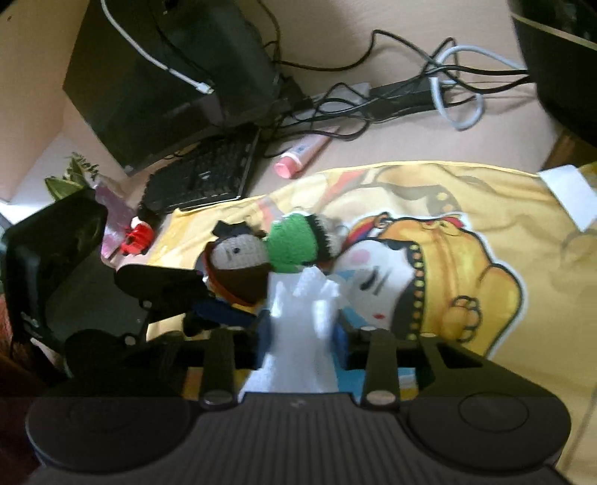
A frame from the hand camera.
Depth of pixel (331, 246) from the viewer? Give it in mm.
about 252 millimeters

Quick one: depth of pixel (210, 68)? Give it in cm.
about 32.1 centimeters

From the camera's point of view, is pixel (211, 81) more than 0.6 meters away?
no

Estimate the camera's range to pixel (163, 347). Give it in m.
about 0.080 meters

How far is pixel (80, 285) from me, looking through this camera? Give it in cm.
about 14.3 centimeters

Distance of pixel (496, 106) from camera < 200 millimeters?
no

